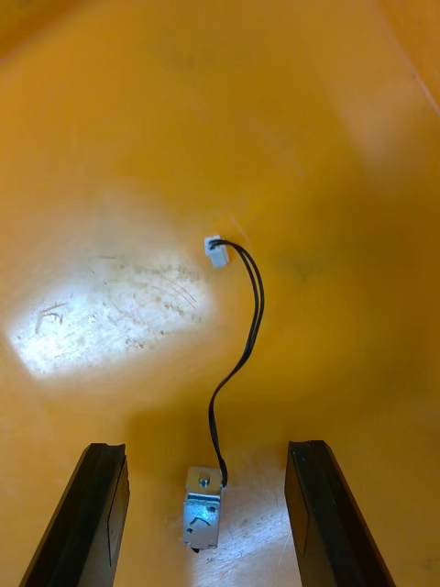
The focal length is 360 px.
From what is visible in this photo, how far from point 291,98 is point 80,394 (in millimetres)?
110

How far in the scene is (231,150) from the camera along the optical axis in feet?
0.345

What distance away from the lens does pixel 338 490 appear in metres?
0.081

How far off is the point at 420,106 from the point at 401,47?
0.68 inches

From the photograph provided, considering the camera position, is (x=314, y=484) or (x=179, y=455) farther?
(x=179, y=455)

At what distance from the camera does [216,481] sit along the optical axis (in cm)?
10.1

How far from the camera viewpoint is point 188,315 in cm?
11.0

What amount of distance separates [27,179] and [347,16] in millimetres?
104

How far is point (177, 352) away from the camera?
0.363 ft

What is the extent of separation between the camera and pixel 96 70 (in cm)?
10.6

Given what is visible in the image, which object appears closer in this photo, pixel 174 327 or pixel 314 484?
pixel 314 484

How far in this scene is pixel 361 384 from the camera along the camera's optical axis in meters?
0.107

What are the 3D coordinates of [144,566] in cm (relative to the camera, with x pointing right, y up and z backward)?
(-2.2, -9.2, -11.7)

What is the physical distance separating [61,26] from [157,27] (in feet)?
0.094

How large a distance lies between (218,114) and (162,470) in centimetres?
11.0

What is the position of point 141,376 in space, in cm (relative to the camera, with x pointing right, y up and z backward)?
(-2.2, -2.9, -11.2)

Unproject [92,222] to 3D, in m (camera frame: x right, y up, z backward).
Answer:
(-0.036, 0.019, -0.110)

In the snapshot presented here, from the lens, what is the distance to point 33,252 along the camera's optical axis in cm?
11.2

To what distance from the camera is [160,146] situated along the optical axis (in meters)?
0.107

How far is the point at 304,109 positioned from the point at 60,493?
14.2 centimetres

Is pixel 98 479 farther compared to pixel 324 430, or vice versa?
pixel 324 430
